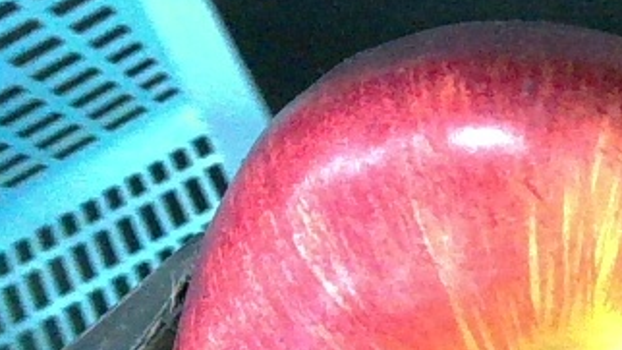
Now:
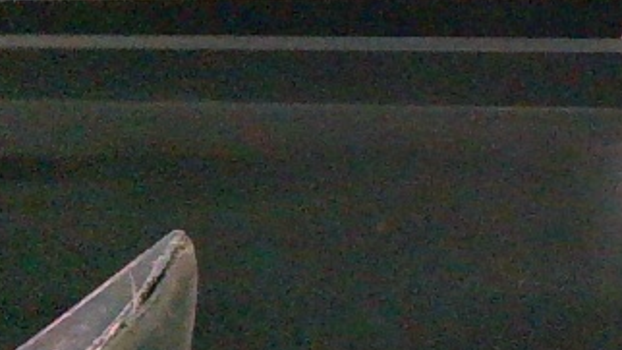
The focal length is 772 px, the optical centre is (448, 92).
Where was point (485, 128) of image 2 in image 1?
out of view
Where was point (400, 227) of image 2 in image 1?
hidden
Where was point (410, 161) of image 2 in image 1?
hidden
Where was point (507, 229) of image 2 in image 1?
out of view
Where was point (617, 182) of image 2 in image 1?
out of view
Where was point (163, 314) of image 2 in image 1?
on the gripper
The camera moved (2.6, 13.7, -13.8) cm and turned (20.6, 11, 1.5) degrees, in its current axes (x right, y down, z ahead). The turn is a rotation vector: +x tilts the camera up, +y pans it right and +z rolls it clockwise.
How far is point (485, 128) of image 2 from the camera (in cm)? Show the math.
Same point in image 1: out of view, so can't triangulate
Depth by eye ≈ 77.5 cm
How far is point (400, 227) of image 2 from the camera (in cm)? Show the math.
Same point in image 1: hidden, so can't triangulate
Depth by eye ≈ 65.9 cm
